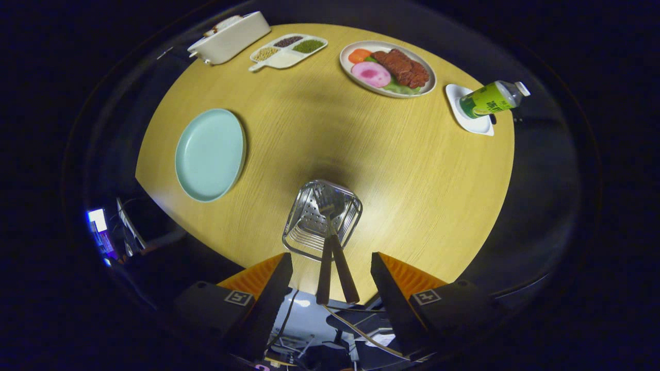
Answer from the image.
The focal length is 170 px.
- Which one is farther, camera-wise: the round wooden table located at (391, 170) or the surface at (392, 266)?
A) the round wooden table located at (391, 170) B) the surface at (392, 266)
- A
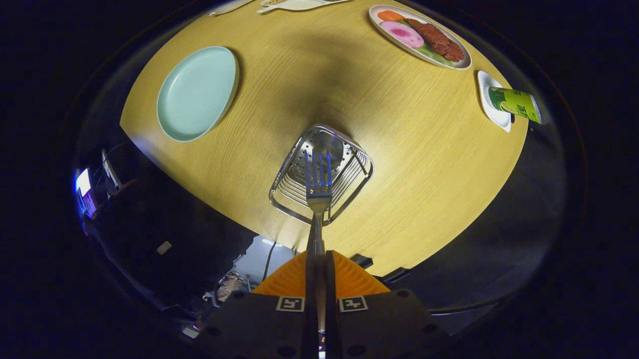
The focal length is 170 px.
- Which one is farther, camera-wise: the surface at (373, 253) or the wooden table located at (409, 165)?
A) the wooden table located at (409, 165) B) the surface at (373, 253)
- B
